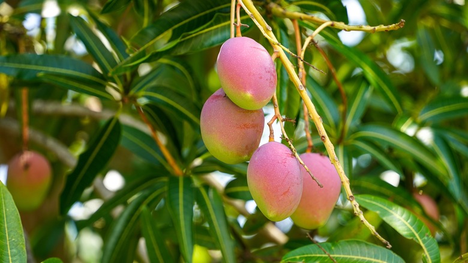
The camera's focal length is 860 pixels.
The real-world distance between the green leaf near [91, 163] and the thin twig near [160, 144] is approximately 0.12 m.
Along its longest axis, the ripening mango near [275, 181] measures 0.10 m.
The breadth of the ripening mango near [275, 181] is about 0.07 m.
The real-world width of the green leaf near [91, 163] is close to 0.04 m.
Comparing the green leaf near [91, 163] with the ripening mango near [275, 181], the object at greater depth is the green leaf.
